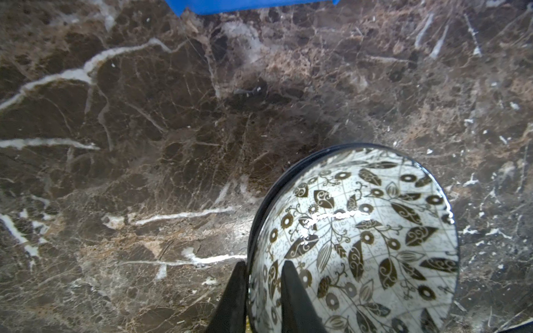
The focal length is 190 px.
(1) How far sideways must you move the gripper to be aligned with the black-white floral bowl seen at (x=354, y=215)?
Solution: Right: 6.7 cm.
